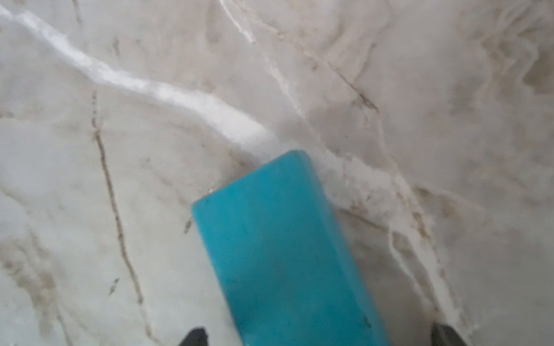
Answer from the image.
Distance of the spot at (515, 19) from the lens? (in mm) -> Estimated at 90 mm.
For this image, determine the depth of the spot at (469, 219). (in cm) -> Depth: 9.6 cm.
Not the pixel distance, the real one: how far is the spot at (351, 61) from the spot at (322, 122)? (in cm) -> ~1.7 cm
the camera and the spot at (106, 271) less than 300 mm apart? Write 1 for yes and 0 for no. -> 1
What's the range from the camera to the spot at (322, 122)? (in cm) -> The camera is 10.4 cm from the spot at (322, 122).
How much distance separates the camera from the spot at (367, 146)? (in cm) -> Somewhere near 10.1 cm.
